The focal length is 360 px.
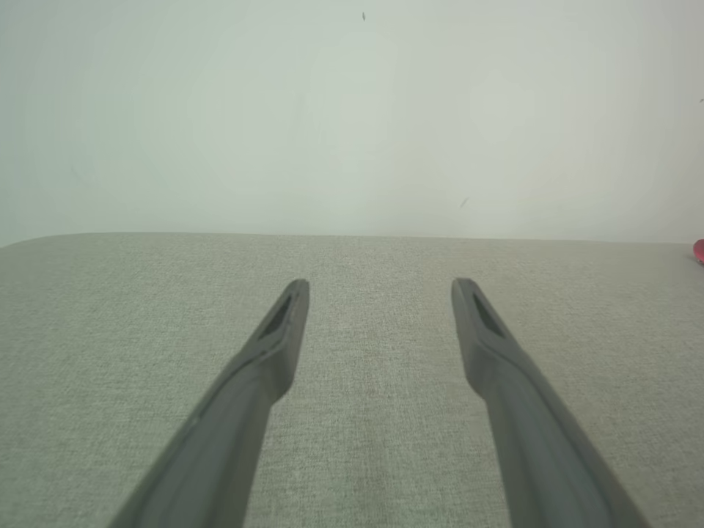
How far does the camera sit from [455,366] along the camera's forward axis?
0.778ft

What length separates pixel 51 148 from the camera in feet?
1.704

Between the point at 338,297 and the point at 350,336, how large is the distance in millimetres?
53

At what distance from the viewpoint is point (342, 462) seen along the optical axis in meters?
0.180

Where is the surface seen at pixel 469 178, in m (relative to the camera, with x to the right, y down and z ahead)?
(0.197, -0.143, 0.584)

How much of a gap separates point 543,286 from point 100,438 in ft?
1.197

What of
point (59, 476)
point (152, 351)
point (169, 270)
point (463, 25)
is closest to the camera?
point (59, 476)

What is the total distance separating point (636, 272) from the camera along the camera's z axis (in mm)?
377

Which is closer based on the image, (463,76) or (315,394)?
(315,394)

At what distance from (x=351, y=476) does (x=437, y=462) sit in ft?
0.152

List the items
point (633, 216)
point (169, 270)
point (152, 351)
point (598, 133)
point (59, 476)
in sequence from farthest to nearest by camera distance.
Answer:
point (633, 216)
point (598, 133)
point (169, 270)
point (152, 351)
point (59, 476)

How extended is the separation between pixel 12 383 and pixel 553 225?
73.0cm

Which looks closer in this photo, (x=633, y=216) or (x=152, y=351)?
(x=152, y=351)

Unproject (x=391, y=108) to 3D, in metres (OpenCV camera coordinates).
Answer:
(0.059, -0.233, 0.532)

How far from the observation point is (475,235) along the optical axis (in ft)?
2.067

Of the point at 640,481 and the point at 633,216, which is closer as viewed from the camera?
the point at 640,481

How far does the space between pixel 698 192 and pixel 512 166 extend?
40.1 cm

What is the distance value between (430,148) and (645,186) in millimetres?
422

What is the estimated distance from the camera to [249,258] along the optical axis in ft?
1.201

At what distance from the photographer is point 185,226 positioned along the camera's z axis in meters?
0.585

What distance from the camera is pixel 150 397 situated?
211 mm

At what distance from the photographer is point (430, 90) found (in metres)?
0.523

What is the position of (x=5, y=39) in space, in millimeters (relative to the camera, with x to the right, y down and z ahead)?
(-446, -289, 458)
